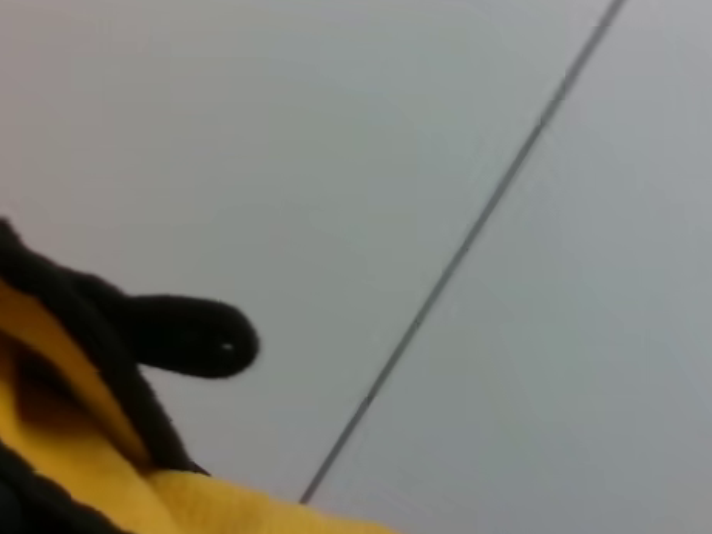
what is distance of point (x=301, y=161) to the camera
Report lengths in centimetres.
40.7 cm
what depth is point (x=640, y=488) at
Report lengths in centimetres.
50.2 cm
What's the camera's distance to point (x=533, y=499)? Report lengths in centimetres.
47.1 cm
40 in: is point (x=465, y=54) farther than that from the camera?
no
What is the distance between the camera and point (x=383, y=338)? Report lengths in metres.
0.426 m
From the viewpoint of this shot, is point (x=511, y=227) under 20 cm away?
no
